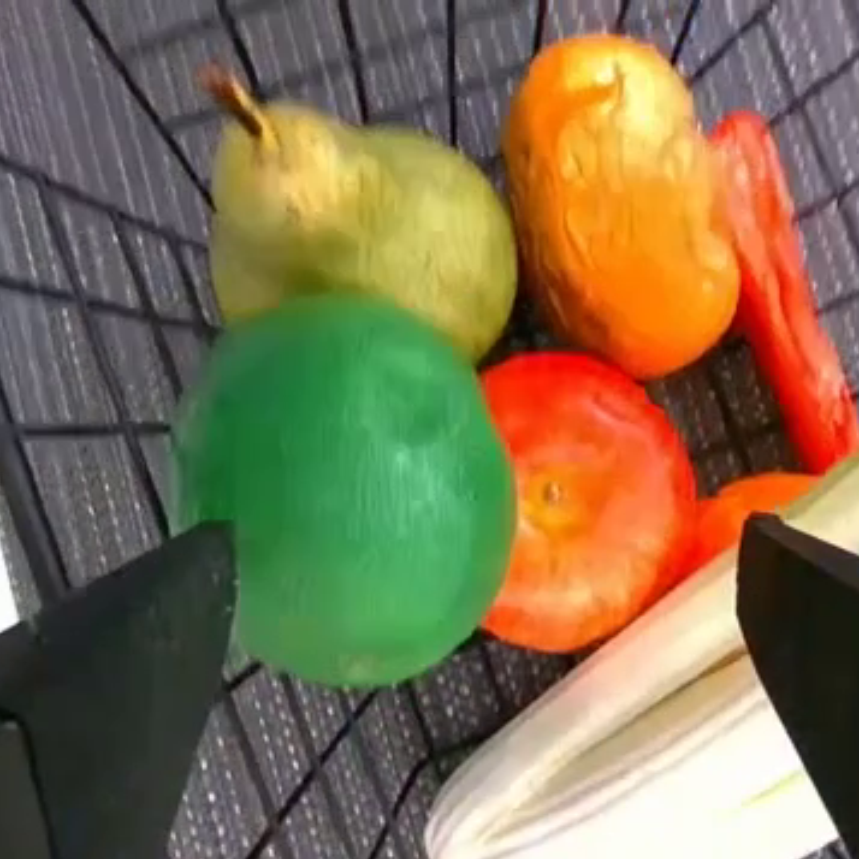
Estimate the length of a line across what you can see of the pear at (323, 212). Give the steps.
Real size: about 7.4 cm
Endpoints: (212, 195), (514, 242)
Size in pixels = sqrt((514 - 212)^2 + (242 - 195)^2) = 306 px
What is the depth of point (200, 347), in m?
0.253
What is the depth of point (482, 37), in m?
0.260
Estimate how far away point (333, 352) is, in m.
0.131
